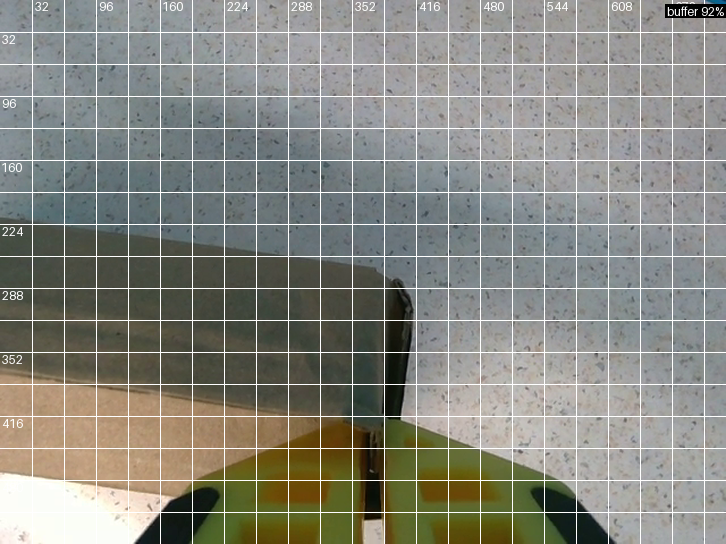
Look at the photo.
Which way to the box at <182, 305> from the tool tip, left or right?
left
